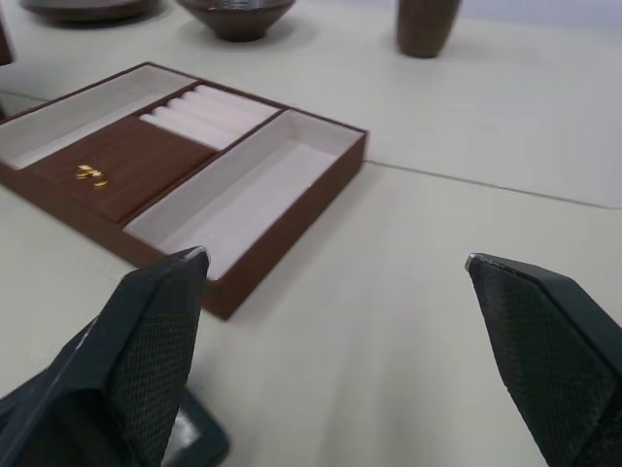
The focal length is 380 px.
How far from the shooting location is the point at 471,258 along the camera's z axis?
103 millimetres

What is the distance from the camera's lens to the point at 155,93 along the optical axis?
1.099 ft

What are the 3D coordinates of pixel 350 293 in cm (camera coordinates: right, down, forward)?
(2.0, 3.0, 19.0)

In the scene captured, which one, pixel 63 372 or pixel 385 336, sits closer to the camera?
pixel 63 372

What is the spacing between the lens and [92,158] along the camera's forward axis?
228 mm

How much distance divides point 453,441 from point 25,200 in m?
0.270

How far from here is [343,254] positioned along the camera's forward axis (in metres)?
0.210

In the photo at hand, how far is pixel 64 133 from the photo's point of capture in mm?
290

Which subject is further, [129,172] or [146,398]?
[129,172]

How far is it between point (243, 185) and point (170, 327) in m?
0.185

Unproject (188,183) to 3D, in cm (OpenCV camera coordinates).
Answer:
(-7.1, -3.0, 22.0)

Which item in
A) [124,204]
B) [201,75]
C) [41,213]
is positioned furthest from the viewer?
[201,75]

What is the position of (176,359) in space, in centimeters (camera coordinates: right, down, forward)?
(-2.8, 2.6, 7.8)

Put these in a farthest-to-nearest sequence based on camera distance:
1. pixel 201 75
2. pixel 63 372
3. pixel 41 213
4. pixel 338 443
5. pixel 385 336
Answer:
pixel 201 75, pixel 41 213, pixel 385 336, pixel 338 443, pixel 63 372

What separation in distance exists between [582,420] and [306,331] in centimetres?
12.2

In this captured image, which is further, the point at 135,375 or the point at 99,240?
the point at 99,240

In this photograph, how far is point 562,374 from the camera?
66 millimetres

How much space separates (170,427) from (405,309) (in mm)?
131

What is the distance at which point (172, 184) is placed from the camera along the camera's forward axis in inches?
8.55

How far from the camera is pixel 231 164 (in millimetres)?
249

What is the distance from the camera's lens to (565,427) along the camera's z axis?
2.60 inches

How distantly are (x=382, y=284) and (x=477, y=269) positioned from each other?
96 millimetres

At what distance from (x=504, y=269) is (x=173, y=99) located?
28.1cm
